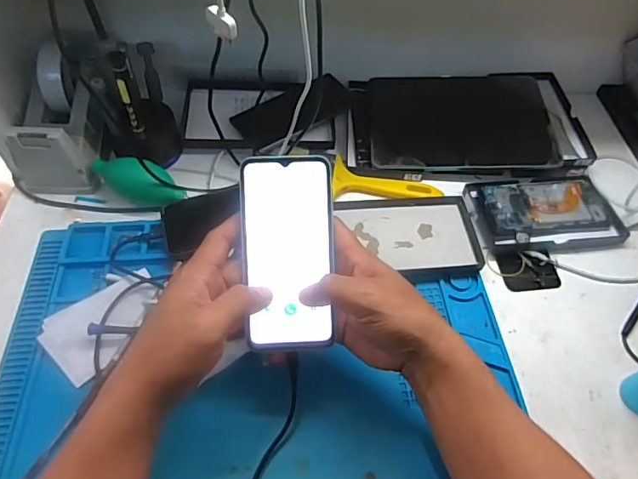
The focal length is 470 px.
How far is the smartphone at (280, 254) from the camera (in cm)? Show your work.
Edge pixels: (284, 158), (290, 351)
True span parallel to the image plane ~ 16.4 cm
Apparent span = sqrt((290 - 284)**2 + (351 - 158)**2) = 193 px
Distance = focal length * true span / apparent span = 470 * 16.4 / 193 = 39.9 cm
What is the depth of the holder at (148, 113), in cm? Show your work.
Edge pixels: (140, 43), (146, 161)
True span parallel to the image plane ~ 13.5 cm
Apparent span = sqrt((146 - 140)**2 + (161 - 43)**2) = 118 px
Distance = focal length * true span / apparent span = 470 * 13.5 / 118 = 53.8 cm
